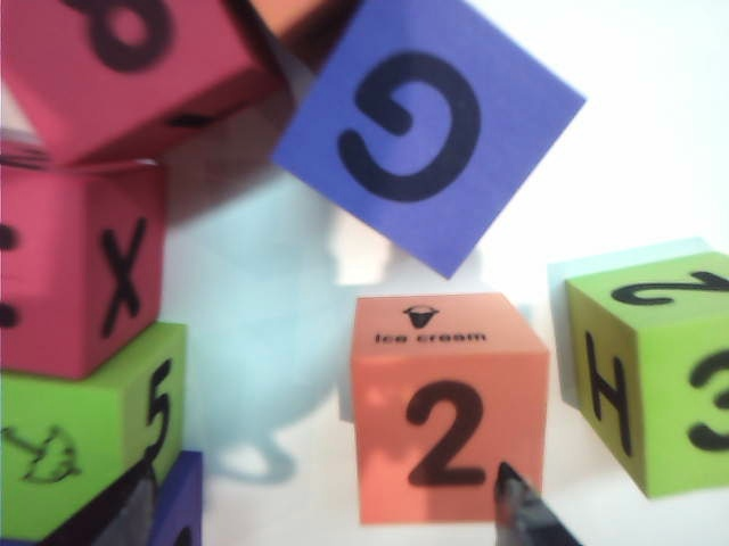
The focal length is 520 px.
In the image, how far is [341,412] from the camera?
188 mm

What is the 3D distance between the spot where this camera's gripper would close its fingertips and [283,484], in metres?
0.112

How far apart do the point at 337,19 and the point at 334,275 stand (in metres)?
0.080

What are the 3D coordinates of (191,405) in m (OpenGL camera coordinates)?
(-0.066, -0.047, -0.187)

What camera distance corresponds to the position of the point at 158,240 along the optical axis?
0.164m

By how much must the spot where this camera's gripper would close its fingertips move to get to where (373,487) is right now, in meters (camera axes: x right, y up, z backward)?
(0.009, -0.019, -0.044)

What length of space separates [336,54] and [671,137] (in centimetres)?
11.3

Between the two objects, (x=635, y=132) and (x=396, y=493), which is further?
(x=635, y=132)

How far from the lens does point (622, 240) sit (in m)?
0.169

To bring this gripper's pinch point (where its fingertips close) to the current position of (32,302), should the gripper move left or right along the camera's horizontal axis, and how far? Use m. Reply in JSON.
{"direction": "left", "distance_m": 0.072}

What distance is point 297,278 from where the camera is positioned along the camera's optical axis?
173mm

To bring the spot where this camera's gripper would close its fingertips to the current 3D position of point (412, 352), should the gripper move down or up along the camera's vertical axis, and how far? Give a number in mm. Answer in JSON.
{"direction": "up", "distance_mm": 18}

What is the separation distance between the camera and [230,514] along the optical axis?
20.0 centimetres

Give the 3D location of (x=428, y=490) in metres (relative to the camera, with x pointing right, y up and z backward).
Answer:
(0.015, -0.058, -0.139)

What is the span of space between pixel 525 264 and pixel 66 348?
13.5 centimetres

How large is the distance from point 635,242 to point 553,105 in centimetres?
8.1

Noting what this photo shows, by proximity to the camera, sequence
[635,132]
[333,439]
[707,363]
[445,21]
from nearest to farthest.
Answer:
[445,21] → [707,363] → [635,132] → [333,439]

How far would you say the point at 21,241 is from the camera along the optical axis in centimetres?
11.9

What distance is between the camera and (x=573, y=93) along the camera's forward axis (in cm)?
10.9

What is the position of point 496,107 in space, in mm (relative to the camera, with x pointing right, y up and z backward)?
(26, 35, -109)

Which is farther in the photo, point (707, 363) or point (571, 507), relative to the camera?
point (571, 507)

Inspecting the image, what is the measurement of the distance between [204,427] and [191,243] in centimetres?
6.9

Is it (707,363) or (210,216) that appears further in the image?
(210,216)

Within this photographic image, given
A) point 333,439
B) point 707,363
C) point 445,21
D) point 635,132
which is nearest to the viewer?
point 445,21

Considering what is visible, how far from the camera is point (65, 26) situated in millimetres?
104

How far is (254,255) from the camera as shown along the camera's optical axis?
171 millimetres

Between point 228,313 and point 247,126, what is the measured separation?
6.2 centimetres
